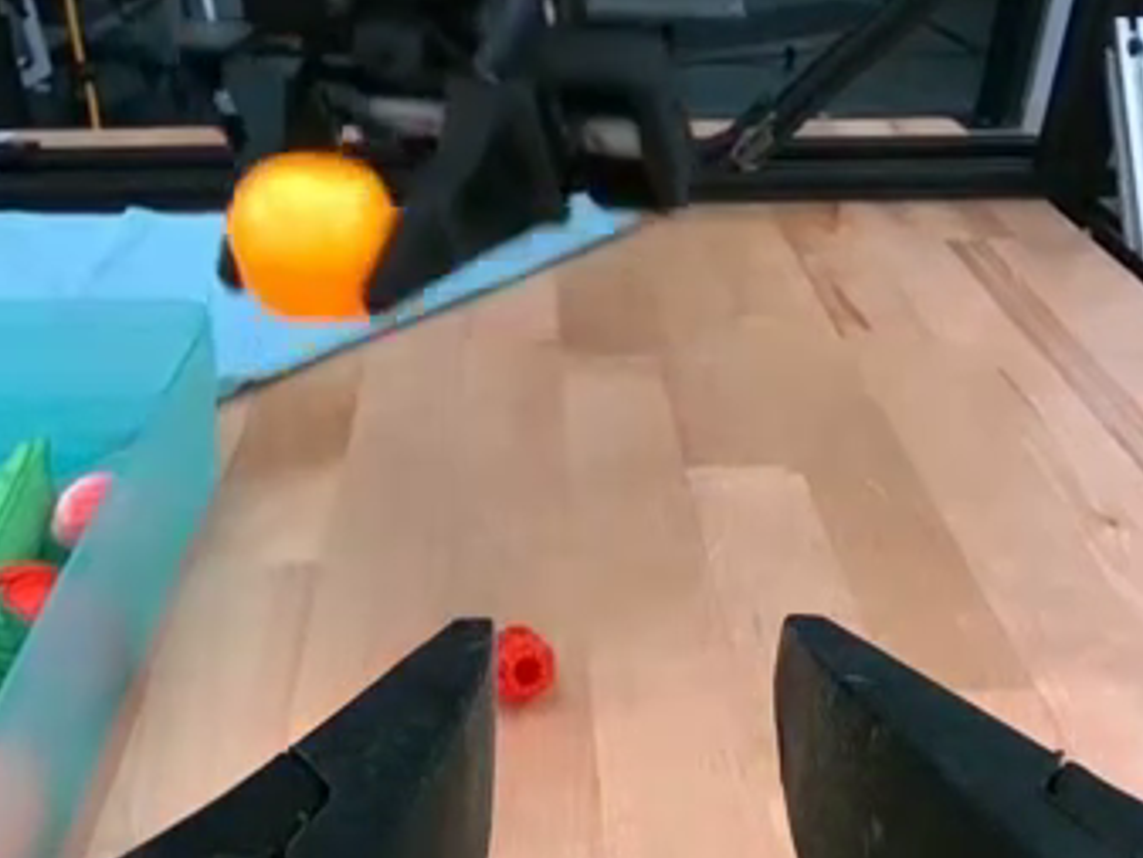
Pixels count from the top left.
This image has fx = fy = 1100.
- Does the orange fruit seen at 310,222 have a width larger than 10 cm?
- Nope
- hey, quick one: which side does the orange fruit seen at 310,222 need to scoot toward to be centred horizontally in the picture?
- Right
